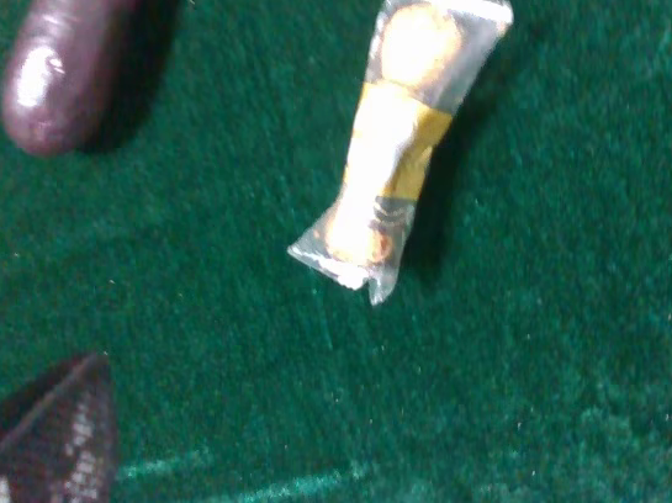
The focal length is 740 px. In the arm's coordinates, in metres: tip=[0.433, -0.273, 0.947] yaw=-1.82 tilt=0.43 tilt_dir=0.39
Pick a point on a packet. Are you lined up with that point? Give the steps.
Packet: pixel (439, 28)
Spot straight below the gripper: (512, 255)
Offset right in the image ≈ -0.028 m
Offset up in the image ≈ 0.098 m
Image right, in the arm's axes = (cos(yaw), sin(yaw)) = (cos(-1.82), sin(-1.82)) = (-0.247, -0.969)
Image up, in the arm's axes = (-sin(yaw), cos(yaw)) = (0.969, -0.247)
Move = offset right * image right + offset up * image up = -0.028 * (-0.247, -0.969) + 0.098 * (0.969, -0.247) = (0.102, 0.003) m
New position = tip + move = (0.433, -0.273) + (0.102, 0.003) = (0.535, -0.270) m
Length of the move = sqrt(0.102^2 + 0.003^2) = 0.102 m
Lined up (within 0.02 m)? 0.102 >= 0.02, so no
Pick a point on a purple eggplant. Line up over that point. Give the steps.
Purple eggplant: pixel (64, 56)
Spot straight below the gripper: (512, 255)
Offset right in the image ≈ -0.197 m
Offset up in the image ≈ 0.092 m
Image right, in the arm's axes = (cos(yaw), sin(yaw)) = (cos(-1.82), sin(-1.82)) = (-0.247, -0.969)
Image up, in the arm's axes = (-sin(yaw), cos(yaw)) = (0.969, -0.247)
Move = offset right * image right + offset up * image up = -0.197 * (-0.247, -0.969) + 0.092 * (0.969, -0.247) = (0.138, 0.168) m
New position = tip + move = (0.433, -0.273) + (0.138, 0.168) = (0.571, -0.105) m
Length of the move = sqrt(0.138^2 + 0.168^2) = 0.217 m
Lined up to begin with (within 0.02 m)? 0.217 >= 0.02, so no
